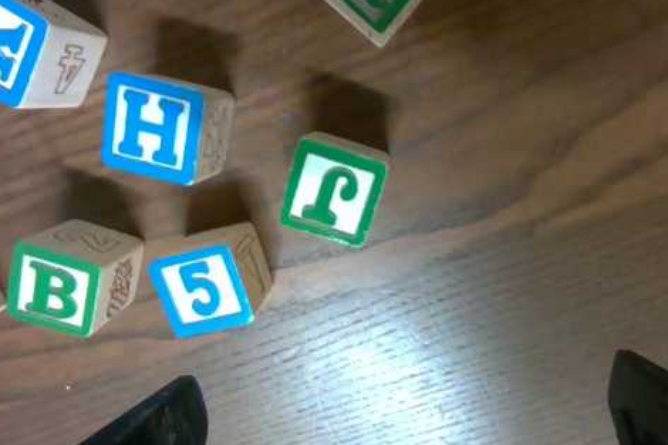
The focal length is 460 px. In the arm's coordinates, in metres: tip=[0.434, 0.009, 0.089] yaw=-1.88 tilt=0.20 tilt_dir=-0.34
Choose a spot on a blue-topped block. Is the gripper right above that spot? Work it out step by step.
Blue-topped block: pixel (167, 127)
Going straight down, the gripper lands at: (391, 264)
Error right in the picture ≈ -0.071 m
Error up in the picture ≈ 0.054 m
Picture right, in the arm's axes = (cos(yaw), sin(yaw)) = (cos(-1.88), sin(-1.88)) = (-0.304, -0.953)
Picture up, in the arm's axes = (-sin(yaw), cos(yaw)) = (0.953, -0.304)
Move = error right · picture right + error up · picture up = -0.071 · (-0.304, -0.953) + 0.054 · (0.953, -0.304) = (0.073, 0.051) m
Goal = tip + move = (0.434, 0.009) + (0.073, 0.051) = (0.507, 0.060) m
Distance to move = √(0.073² + 0.051²) = 0.089 m
Lined up (within 0.02 m)? 0.089 ≥ 0.02, so no
